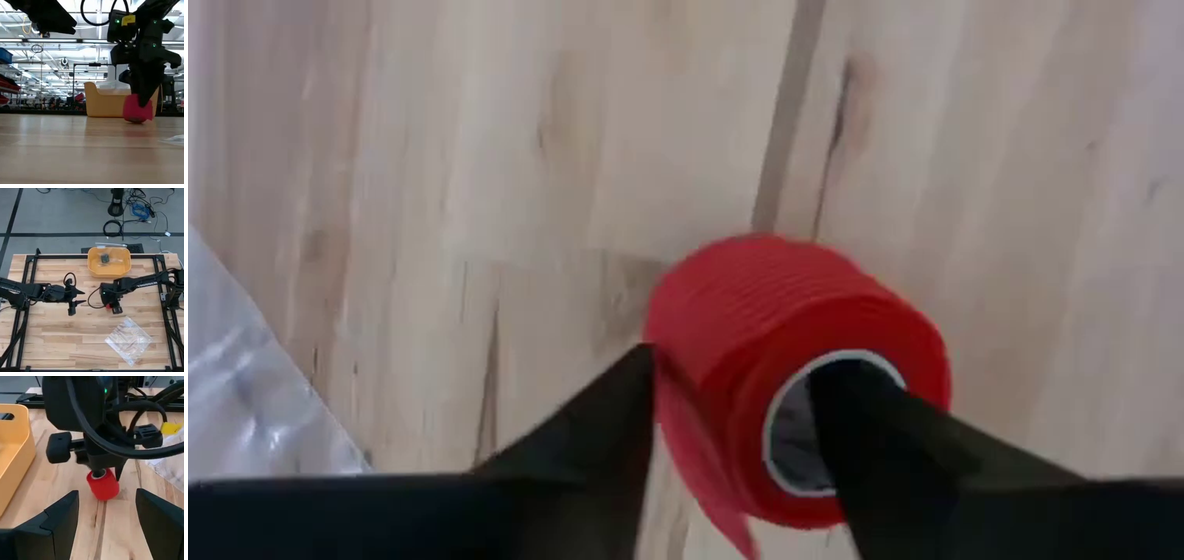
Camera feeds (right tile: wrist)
How far left or right of the fingertips is the bandage at <789, 335> (millimetres)?

7 to the right

